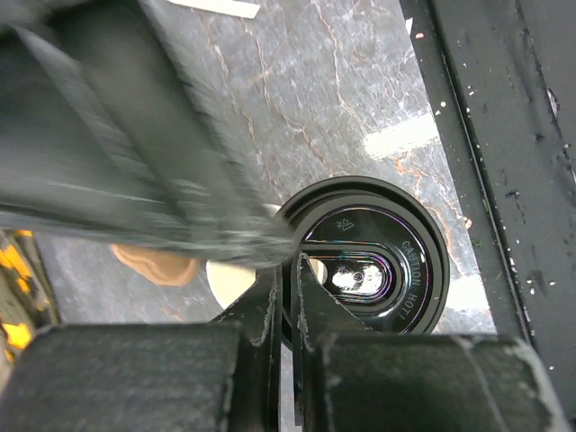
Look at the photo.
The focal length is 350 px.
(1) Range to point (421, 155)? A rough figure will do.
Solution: 0.31 metres.
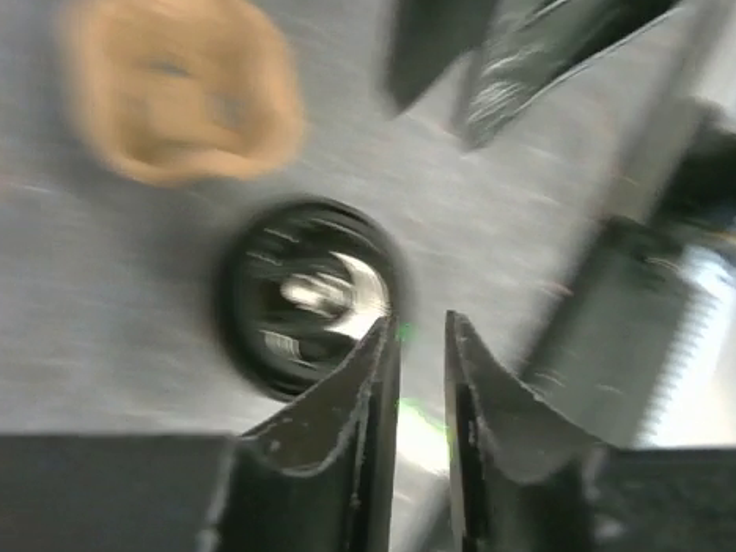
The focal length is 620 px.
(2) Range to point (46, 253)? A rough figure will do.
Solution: 0.31 metres.
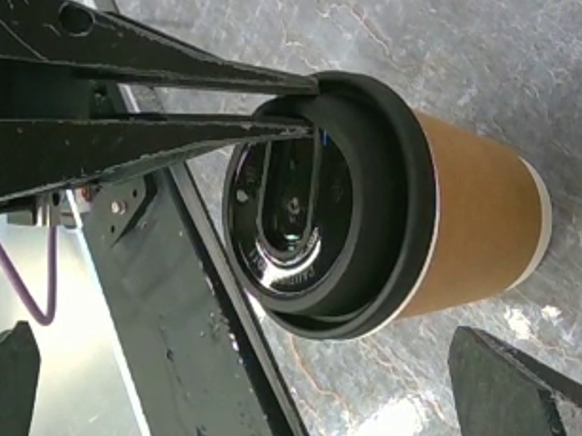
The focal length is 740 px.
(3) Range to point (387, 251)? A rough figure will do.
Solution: 0.22 metres.
